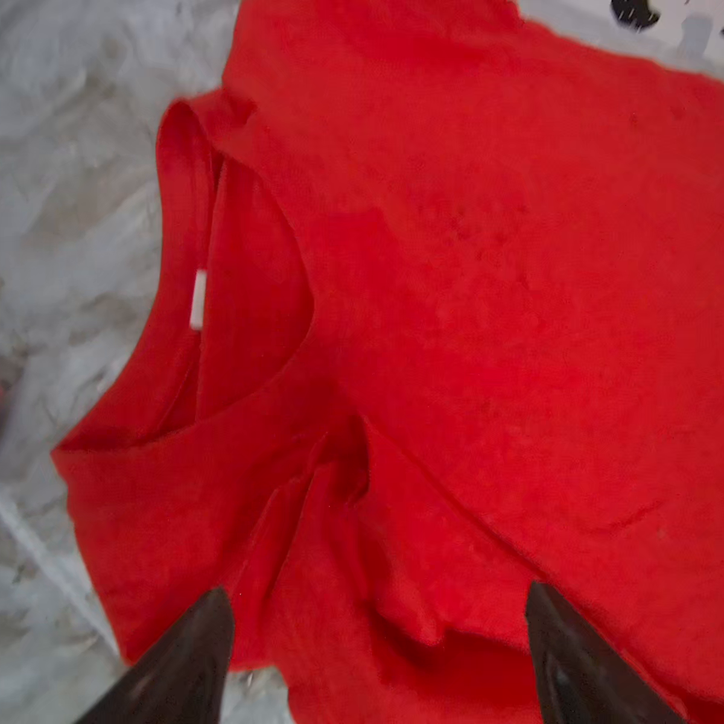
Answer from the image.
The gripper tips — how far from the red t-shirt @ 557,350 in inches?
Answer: 7.9in
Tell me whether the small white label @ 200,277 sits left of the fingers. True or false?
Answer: true
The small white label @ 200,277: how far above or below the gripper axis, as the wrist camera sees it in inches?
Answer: up by 1.5in
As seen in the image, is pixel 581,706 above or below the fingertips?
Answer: below
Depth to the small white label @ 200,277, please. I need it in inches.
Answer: 8.0in
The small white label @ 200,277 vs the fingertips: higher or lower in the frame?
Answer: higher
